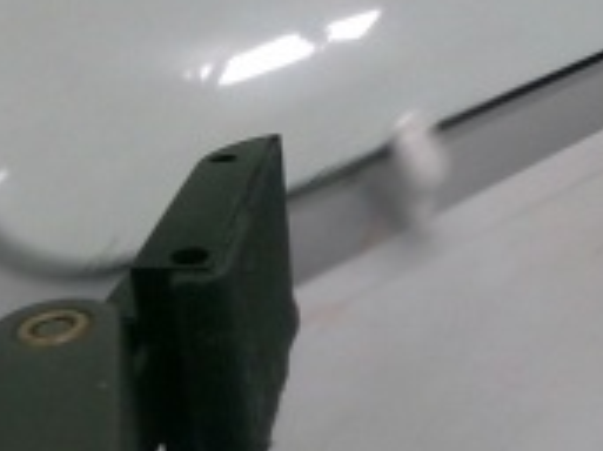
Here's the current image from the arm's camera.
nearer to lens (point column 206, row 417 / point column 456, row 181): Point column 206, row 417.
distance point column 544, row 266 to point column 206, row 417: 16.6 cm.
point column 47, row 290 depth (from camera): 22.2 cm.
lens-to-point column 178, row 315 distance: 8.2 cm.
